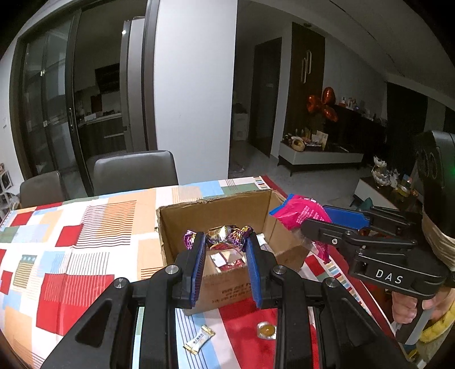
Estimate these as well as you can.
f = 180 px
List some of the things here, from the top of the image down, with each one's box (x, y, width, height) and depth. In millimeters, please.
1. red balloon: [322, 87, 14, 17]; 2049 mm
2. red balloon: [307, 95, 15, 18]; 2062 mm
3. red balloon: [323, 105, 15, 17]; 1988 mm
4. black chair: [93, 150, 85, 45]; 639 mm
5. cardboard box: [157, 190, 151, 124]; 359 mm

